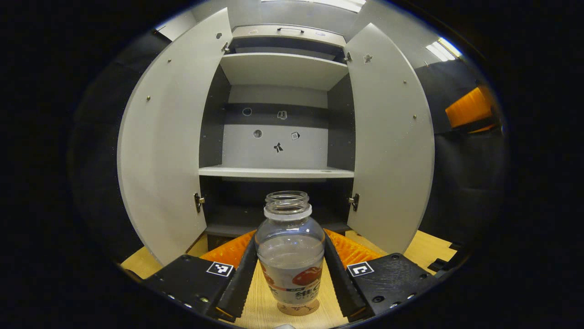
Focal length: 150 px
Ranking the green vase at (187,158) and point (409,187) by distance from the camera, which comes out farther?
Not visible.
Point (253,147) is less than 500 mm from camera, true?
No.
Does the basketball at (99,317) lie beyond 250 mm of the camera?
Not in view.
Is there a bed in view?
No.
